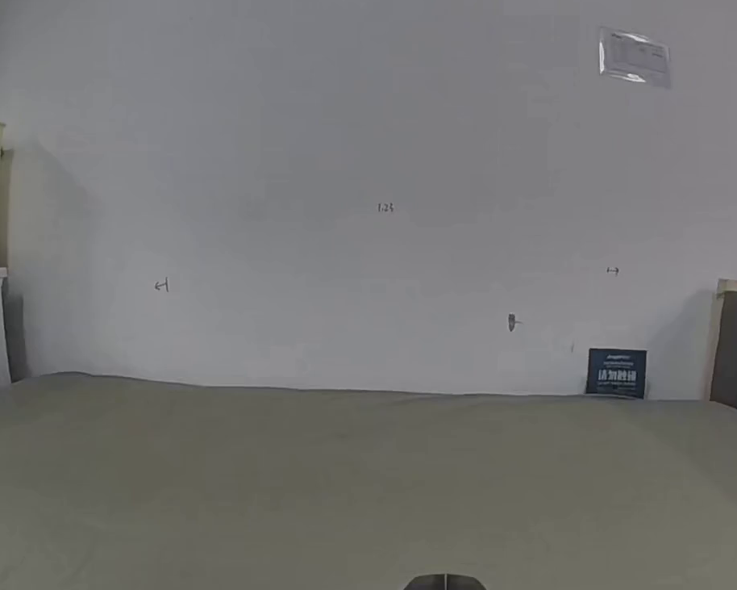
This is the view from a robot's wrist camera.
Is point <594, 209> at less than 25 inches from the camera?
no

How far back from the lens is point <400, 53>?
45 inches

how far is point <400, 53> from point <711, 198> in real life
38 inches

What's the depth to point <207, 332>?
49 inches

Less than 30 inches from the camera: is that where point <711, 198> is?
no

point <63, 341> further from lens than point <700, 517>
yes

